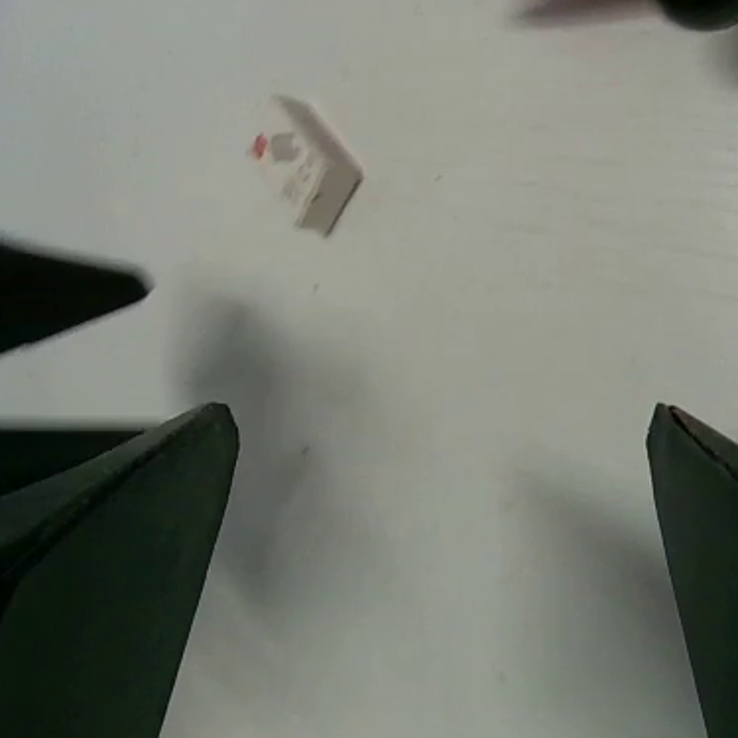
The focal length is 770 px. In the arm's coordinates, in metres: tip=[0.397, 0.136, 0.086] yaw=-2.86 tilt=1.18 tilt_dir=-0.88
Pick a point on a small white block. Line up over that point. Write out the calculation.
Small white block: at (309, 168)
Going straight down, the gripper lands at: (658, 428)
Error right in the picture ≈ -0.136 m
Error up in the picture ≈ 0.099 m
Picture right, in the arm's axes = (cos(yaw), sin(yaw)) = (cos(-2.86), sin(-2.86)) = (-0.961, -0.278)
Picture up, in the arm's axes = (-sin(yaw), cos(yaw)) = (0.278, -0.961)
Move = error right × picture right + error up × picture up = -0.136 × (-0.961, -0.278) + 0.099 × (0.278, -0.961) = (0.158, -0.057) m
Target = tip + move = (0.397, 0.136) + (0.158, -0.057) = (0.555, 0.079) m
Distance to move = √(0.158² + (-0.057)²) = 0.168 m
Lined up to begin with (within 0.02 m)? 0.168 ≥ 0.02, so no
